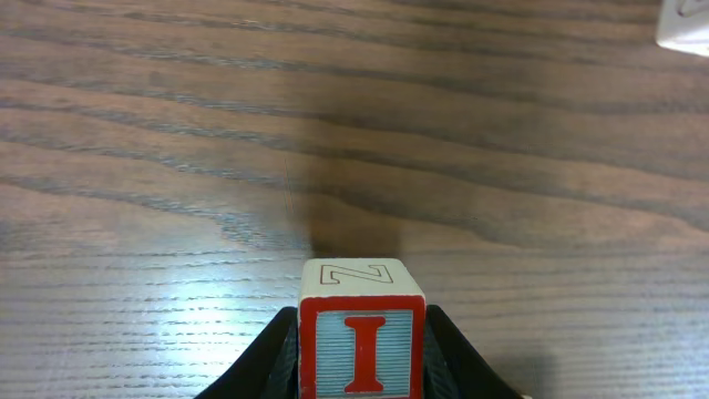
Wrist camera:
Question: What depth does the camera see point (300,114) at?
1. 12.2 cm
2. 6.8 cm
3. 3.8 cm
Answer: 1

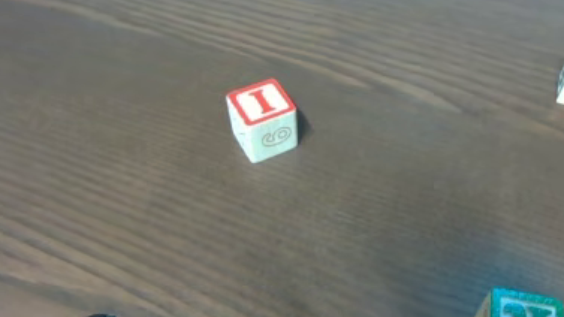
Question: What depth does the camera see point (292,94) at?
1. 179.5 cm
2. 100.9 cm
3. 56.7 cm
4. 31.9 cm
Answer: 4

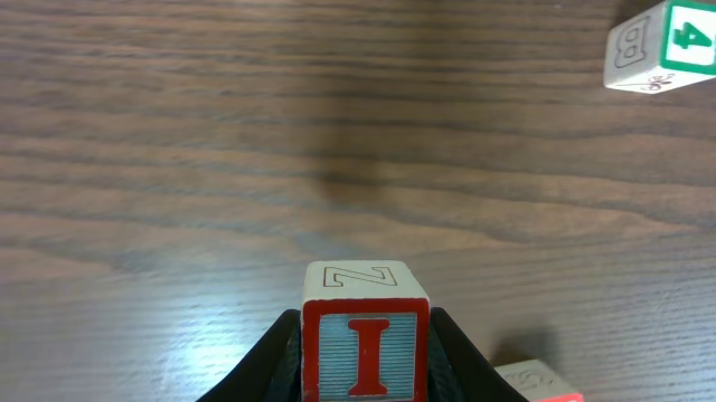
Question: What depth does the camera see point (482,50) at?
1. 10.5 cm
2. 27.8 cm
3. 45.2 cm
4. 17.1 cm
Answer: 4

